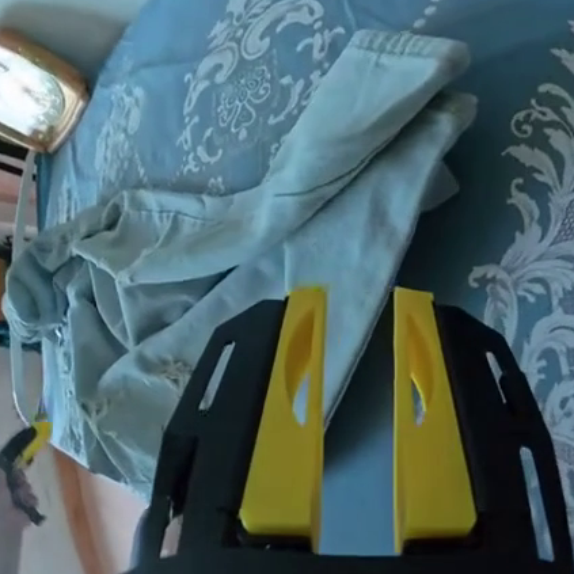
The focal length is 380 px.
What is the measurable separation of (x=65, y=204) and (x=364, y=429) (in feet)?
3.02

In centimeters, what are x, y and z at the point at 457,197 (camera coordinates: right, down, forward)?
(10.0, -5.5, 21.0)

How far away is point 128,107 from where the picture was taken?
626 millimetres

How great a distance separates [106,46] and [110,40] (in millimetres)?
26

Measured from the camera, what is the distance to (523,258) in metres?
0.18

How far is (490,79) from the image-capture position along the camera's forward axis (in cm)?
19.6

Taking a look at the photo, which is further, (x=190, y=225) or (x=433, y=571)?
(x=190, y=225)

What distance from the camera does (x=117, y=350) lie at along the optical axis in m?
0.51

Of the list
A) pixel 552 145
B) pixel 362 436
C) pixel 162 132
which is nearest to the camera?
pixel 552 145

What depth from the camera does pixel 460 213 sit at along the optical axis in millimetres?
207

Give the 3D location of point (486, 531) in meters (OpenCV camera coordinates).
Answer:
(0.032, 0.042, 0.051)

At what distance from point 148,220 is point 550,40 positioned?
470mm

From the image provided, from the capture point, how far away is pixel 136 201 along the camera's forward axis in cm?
52.2

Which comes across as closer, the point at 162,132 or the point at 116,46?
the point at 162,132

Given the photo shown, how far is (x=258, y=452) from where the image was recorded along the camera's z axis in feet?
0.23

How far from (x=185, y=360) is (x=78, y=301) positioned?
1.011 ft

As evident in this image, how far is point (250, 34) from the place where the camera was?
38.8 centimetres

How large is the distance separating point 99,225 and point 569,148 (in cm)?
62.5

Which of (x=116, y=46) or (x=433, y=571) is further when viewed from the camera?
(x=116, y=46)

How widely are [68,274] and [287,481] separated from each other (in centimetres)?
72.2

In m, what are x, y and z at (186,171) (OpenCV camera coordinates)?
(-0.123, -0.136, 0.446)

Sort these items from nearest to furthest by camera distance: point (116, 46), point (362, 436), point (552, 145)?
point (552, 145), point (362, 436), point (116, 46)

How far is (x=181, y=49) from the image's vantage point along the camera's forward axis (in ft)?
1.65
